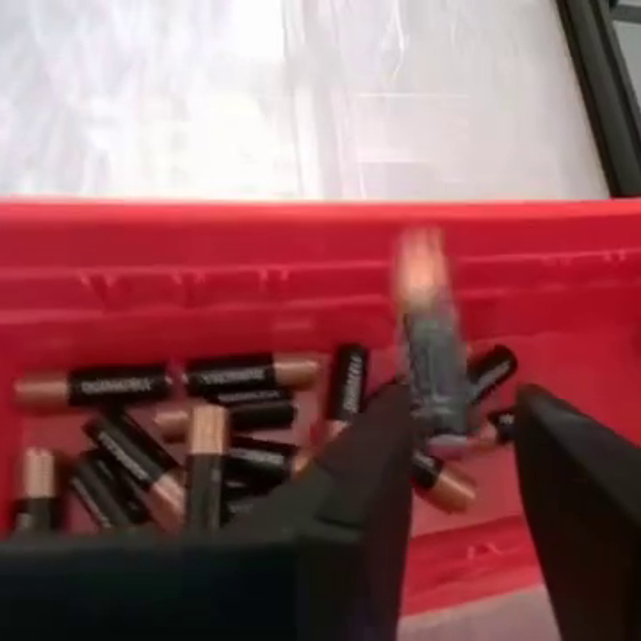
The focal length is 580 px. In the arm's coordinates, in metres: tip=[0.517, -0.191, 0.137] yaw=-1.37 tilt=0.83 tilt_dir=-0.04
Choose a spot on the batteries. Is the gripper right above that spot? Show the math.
Batteries: pixel (207, 458)
Going straight down, the gripper lands at: (348, 503)
Error right in the picture ≈ -0.052 m
Error up in the picture ≈ 0.010 m
Picture right, in the arm's axes = (cos(yaw), sin(yaw)) = (cos(-1.37), sin(-1.37)) = (0.199, -0.980)
Picture up, in the arm's axes = (-sin(yaw), cos(yaw)) = (0.980, 0.199)
Move = error right × picture right + error up × picture up = -0.052 × (0.199, -0.980) + 0.010 × (0.980, 0.199) = (-0.001, 0.053) m
New position = tip + move = (0.517, -0.191) + (-0.001, 0.053) = (0.516, -0.138) m
Length of the move = √((-0.001)² + 0.053²) = 0.053 m
Lined up (within 0.02 m)? 0.053 ≥ 0.02, so no
